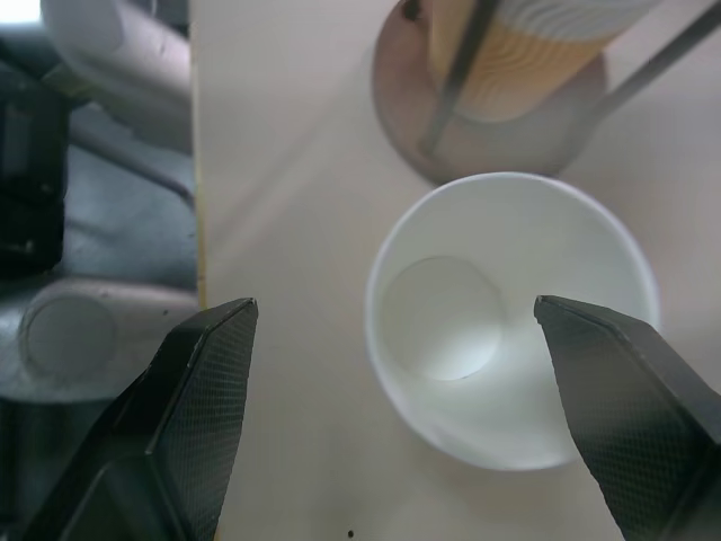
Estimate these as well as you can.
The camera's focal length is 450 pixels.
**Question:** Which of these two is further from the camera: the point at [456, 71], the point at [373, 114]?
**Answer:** point at [373, 114]

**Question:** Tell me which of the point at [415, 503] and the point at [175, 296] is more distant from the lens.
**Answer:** point at [175, 296]

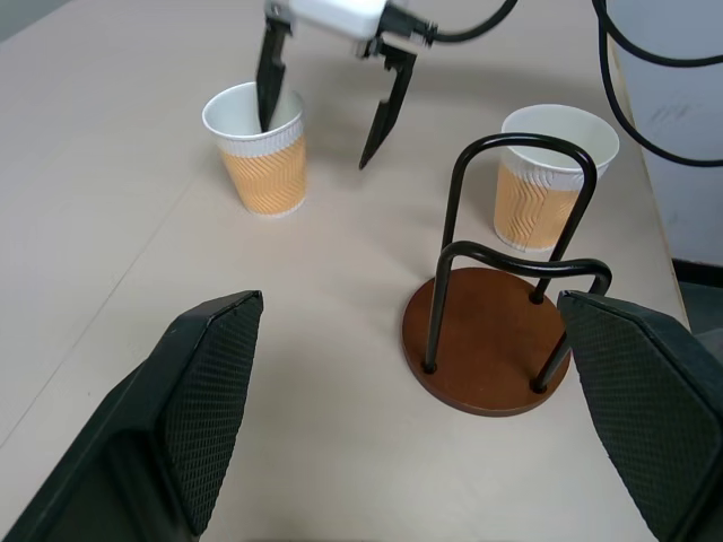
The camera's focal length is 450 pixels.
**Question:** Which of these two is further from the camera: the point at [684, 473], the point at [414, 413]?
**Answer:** point at [414, 413]

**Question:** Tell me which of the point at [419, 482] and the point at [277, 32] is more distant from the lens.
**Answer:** point at [277, 32]

